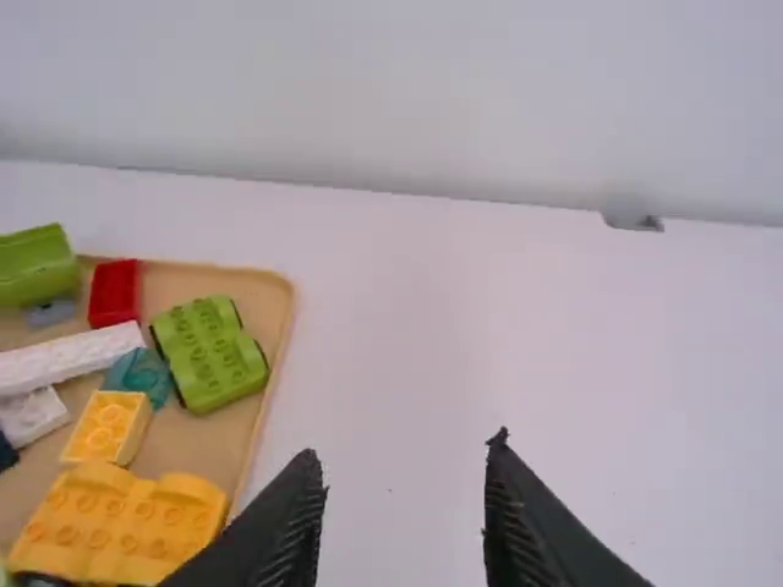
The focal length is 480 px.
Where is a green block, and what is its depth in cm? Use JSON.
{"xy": [211, 352], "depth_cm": 34.1}
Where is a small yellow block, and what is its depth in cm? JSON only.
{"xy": [108, 426], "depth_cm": 29.2}
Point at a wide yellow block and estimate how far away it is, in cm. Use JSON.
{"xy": [121, 522], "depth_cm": 25.1}
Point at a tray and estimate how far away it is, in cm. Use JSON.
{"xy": [266, 295], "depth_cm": 41.2}
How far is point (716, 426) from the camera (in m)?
0.351
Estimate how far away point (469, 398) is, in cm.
35.4
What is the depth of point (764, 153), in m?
0.520
